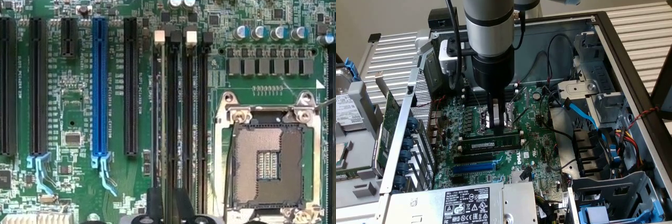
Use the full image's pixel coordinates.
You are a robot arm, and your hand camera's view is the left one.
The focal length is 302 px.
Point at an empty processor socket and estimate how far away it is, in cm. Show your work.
Location: (271, 162)
Edge pixels: (266, 125), (266, 208)
Size in pixels = 208 - 125 = 83 px
Actual size ≈ 5.8 cm
Distance = focal length × actual size / size in pixels = 302 × 5.8 / 83 = 21.1 cm
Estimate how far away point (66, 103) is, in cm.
20.4
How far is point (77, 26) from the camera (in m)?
0.204
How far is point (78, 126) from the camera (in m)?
0.205
